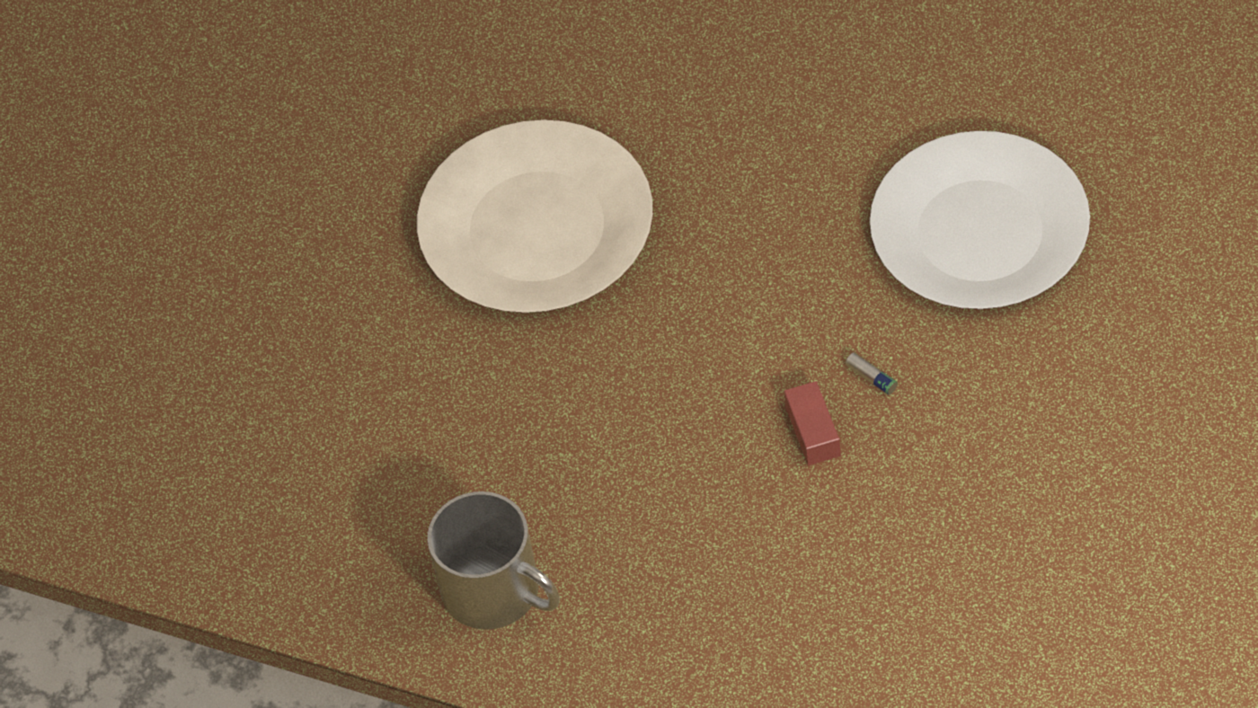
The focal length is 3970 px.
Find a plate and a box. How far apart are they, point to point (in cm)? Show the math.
Plate: at (535, 216), depth ≈ 369.3 cm
Box: at (812, 423), depth ≈ 350.7 cm
Gap across the image ≈ 31.3 cm
Depth gap = 369.3 − 350.7 = 18.6 cm
Straight-line distance = √(gap across the image² + depth gap²) = √(31.3² + 18.6²) = 36.4 cm
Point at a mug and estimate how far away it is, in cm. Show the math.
Position in the image: (486, 561)
Edges: (465, 494), (509, 624)
Span in pixels = √((509 − 465)² + (624 − 494)²) = 137 px
Actual span ≈ 11.9 cm
Distance from the camera = focal length × actual span ÷ span in pixels = 3970 × 11.9 ÷ 137 = 344.8 cm
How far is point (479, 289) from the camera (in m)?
3.637
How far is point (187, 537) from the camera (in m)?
3.534
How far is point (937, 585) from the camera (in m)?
3.437
